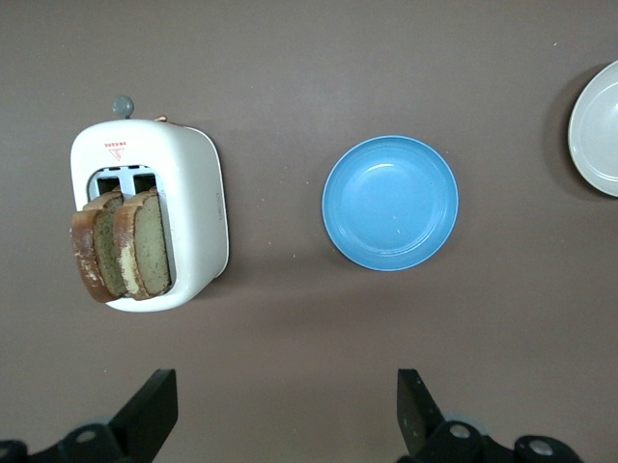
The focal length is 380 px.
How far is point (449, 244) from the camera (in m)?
0.58
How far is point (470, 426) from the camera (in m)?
0.10
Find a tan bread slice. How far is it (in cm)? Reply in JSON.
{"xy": [93, 222], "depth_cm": 35.9}
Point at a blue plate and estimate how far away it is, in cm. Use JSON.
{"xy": [389, 200], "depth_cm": 56.4}
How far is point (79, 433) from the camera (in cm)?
10.3
